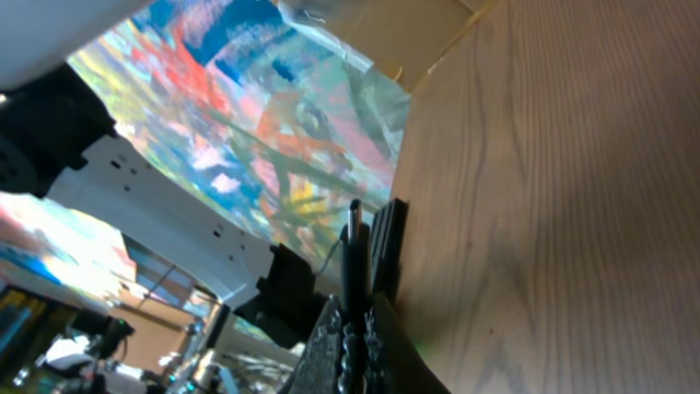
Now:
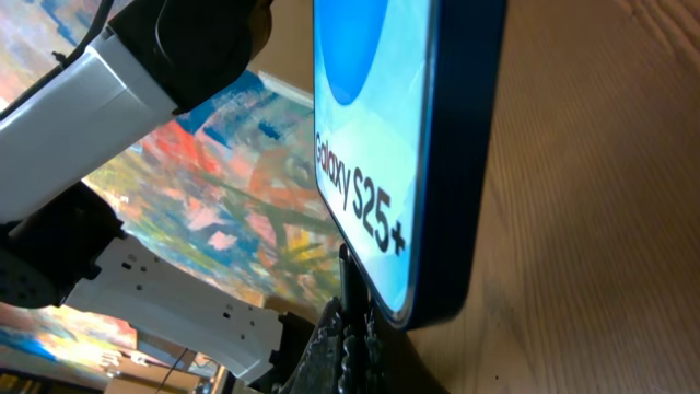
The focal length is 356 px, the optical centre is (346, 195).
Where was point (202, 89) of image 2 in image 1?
moved
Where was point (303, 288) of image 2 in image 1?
[301, 241]
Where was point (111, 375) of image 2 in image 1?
[111, 304]
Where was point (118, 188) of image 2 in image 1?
[125, 117]
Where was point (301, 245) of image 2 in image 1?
[303, 197]
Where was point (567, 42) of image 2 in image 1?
out of view
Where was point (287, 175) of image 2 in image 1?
[296, 121]
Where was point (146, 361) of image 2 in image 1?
[143, 295]
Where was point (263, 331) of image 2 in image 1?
[252, 256]
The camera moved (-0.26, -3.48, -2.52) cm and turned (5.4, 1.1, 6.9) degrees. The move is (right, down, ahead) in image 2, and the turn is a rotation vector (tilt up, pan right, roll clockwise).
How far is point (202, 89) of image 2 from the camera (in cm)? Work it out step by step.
Match in image 1: it moved, so can't triangulate
Depth ≈ 19.4 cm
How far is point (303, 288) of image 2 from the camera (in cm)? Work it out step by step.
Match in image 1: (301, 241)
Lens distortion: small
With the camera's turn undone = (301, 241) rotated by (-5.4, -1.1, -6.9) degrees = (301, 281)
Shift in y = 281 - 288 = -7 px, too small to triangulate
Depth ≈ 156.4 cm
